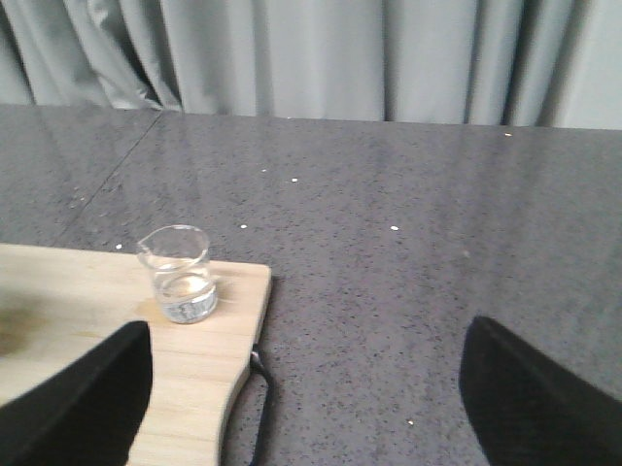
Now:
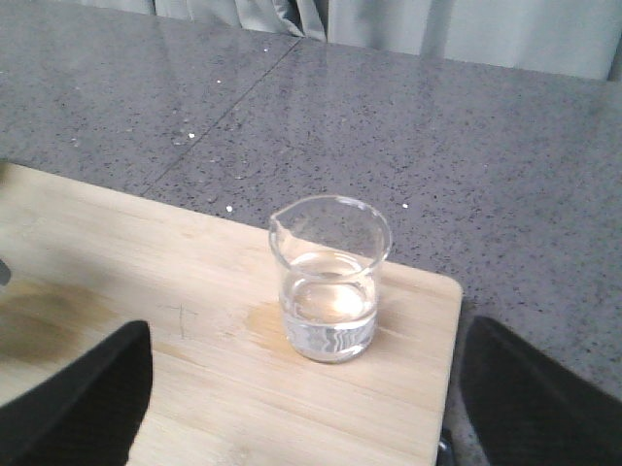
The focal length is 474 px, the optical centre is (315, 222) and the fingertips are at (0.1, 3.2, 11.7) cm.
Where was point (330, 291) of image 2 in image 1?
[184, 282]
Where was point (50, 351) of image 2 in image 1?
[8, 348]
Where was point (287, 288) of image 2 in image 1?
[157, 286]
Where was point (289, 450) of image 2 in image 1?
[167, 369]
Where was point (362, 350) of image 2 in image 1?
[210, 313]
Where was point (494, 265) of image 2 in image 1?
[297, 255]
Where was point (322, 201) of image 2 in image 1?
[168, 229]
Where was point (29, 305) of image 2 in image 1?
out of view
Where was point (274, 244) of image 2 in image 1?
[143, 259]
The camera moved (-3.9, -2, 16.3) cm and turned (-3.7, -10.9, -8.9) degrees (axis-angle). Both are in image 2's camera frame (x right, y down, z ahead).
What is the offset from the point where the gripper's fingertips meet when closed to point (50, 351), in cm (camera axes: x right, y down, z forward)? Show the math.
Same point in image 1: (8, 348)
Lens distortion: small
Corrected for the turn = (8, 348) rotated by (3.7, 10.9, 8.9) degrees = (114, 268)
Parallax in y = 268 - 351 = -83 px
Pixels from centre = 268 - 222 = 46 px
Depth = (focal length * move down - pixels from centre * move ahead) / parallax = (474 * (-2) - 46 * 16.3) / (-83) = (-948 - 749.8) / (-83) = -1697.8 / (-83) = 20.5 cm
Right of the camera ≈ -11.3 cm
Down from the camera ≈ 5.5 cm
From the fingertips = (right, down, depth) - fingertips = (-11.3, 5.5, 20.5) - (0.1, 3.2, 11.7) = (-11.4, 2.3, 8.8) cm
Between the fingers? no
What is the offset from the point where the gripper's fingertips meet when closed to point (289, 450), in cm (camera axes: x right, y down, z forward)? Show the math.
Same point in image 1: (167, 369)
Lens distortion: small
Corrected for the turn = (167, 369) rotated by (3.7, 10.9, 8.9) degrees = (246, 314)
Parallax in y = 314 - 450 = -136 px
Pixels from centre = 314 - 222 = 92 px
Depth = (focal length * move down - pixels from centre * move ahead) / parallax = (474 * (-2) - 92 * 16.3) / (-136) = (-948 - 1499.6) / (-136) = -2447.6 / (-136) = 18.0 cm
Right of the camera = (x - centre x) * depth / focal length = (289 - 315) * 18.0 / 474 = -1.0 cm
Down from the camera = (y - centre y) * depth / focal length = (450 - 222) * 18.0 / 474 = 8.7 cm
From the fingertips = (right, down, depth) - fingertips = (-1.0, 8.7, 18.0) - (0.1, 3.2, 11.7) = (-1.1, 5.5, 6.3) cm
Between the fingers? no
